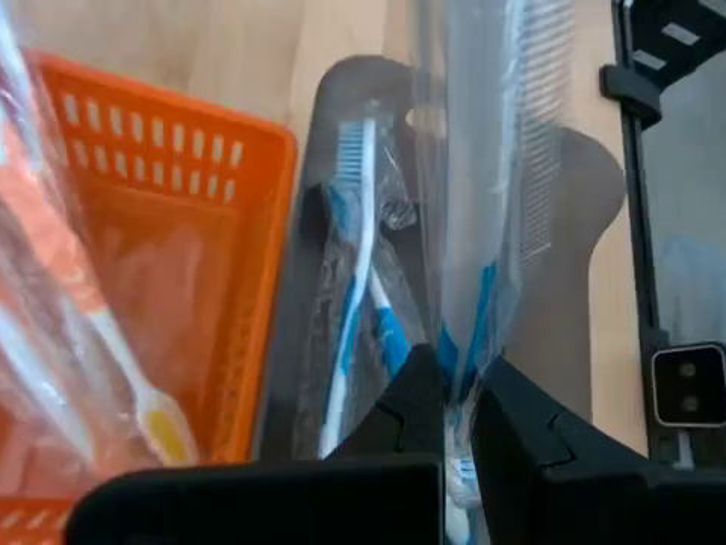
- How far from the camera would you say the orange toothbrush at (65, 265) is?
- 6.3in.
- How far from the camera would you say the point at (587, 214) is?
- 8.4in.
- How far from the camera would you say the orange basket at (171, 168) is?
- 8.1in.
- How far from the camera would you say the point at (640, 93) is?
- 13.4in.
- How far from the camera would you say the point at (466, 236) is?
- 3.6in.
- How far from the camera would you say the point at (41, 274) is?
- 6.2in.
